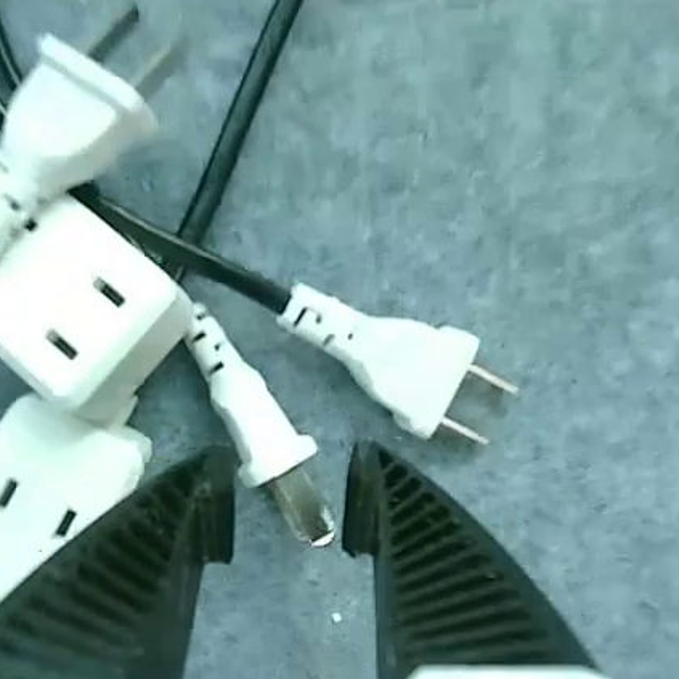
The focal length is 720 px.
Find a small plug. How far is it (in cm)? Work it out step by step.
Pixel: (275, 450)
Edges: (189, 351), (334, 531)
Size in pixels = √((334 - 189)² + (531 - 351)²) = 231 px
Physical size ≈ 5.2 cm
Distance from the camera = focal length · physical size / size in pixels = 720 · 5.2 / 231 = 16.2 cm
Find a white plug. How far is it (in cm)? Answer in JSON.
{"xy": [50, 471], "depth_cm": 14.5}
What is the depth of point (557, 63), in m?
0.18
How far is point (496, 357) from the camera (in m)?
0.17
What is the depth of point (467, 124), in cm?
17.6
